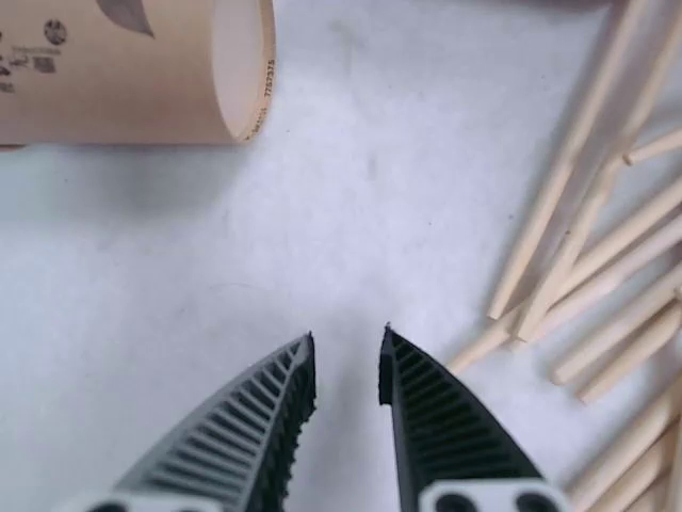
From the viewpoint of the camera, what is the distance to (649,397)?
0.133m

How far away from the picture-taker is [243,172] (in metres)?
0.169

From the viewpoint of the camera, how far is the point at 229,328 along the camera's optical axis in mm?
163

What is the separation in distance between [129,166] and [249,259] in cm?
6.1

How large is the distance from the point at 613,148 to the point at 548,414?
0.257 ft

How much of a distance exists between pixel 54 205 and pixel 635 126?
20.1 centimetres

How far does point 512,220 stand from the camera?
14.6 centimetres

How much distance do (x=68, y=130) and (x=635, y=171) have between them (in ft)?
0.529

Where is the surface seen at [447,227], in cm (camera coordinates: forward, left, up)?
(15.1, -3.3, 0.9)

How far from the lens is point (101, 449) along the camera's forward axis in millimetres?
166

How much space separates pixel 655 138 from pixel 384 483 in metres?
0.127

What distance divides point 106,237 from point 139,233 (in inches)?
0.52

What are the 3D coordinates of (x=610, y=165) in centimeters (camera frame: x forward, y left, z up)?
(13.8, -7.7, 2.6)

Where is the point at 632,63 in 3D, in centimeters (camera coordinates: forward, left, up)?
(14.4, -8.7, 5.7)

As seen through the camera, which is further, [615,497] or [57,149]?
[57,149]

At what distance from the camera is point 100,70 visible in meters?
0.117

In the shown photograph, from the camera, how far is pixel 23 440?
0.571 feet

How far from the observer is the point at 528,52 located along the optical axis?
6.03 inches

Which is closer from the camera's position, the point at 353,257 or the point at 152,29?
the point at 152,29

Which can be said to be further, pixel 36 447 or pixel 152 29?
pixel 36 447

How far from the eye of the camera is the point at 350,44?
16.8 cm
